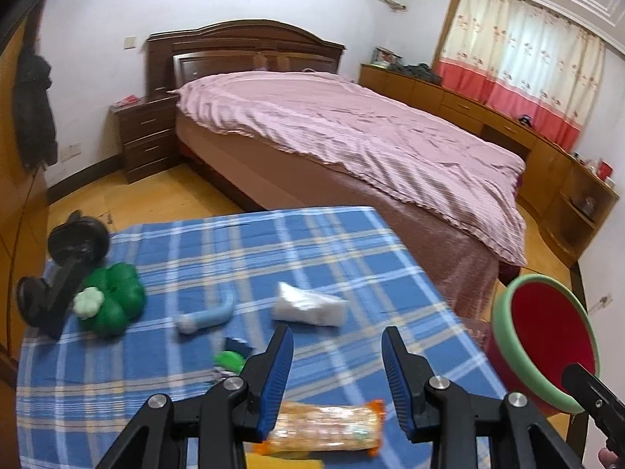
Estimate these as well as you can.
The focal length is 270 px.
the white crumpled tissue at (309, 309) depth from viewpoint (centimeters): 25.3
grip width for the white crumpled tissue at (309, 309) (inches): 1.3
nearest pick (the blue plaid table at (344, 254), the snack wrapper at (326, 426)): snack wrapper
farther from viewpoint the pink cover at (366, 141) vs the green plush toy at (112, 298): pink cover
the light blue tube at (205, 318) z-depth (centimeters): 22.8
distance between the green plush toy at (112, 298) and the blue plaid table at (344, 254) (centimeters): 29.1
